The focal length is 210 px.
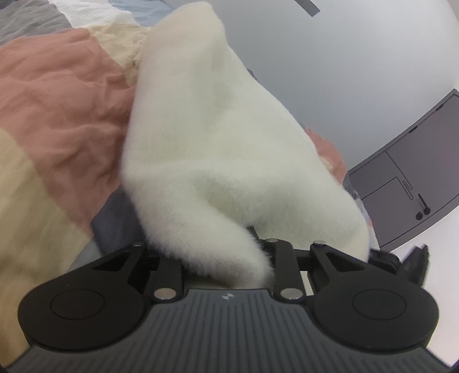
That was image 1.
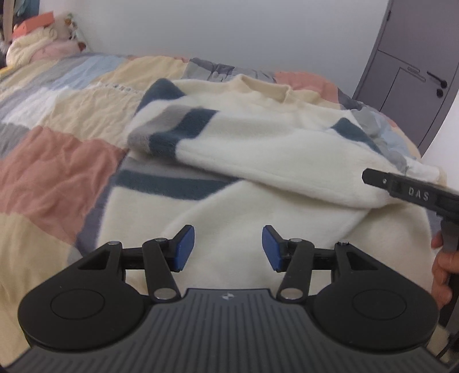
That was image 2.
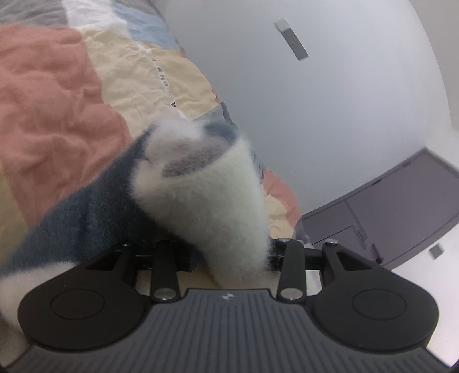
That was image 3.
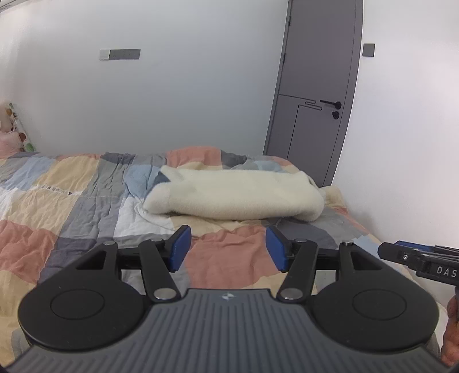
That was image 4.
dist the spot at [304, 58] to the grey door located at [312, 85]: 329 mm
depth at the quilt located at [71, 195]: 570 mm
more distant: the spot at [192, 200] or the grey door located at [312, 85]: the grey door located at [312, 85]
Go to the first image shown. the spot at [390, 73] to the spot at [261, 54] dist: 1000 mm
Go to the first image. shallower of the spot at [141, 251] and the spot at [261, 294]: the spot at [261, 294]
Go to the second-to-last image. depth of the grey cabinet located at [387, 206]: 1489 mm
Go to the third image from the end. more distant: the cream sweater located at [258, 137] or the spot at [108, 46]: the spot at [108, 46]
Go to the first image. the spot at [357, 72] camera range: 1206 mm
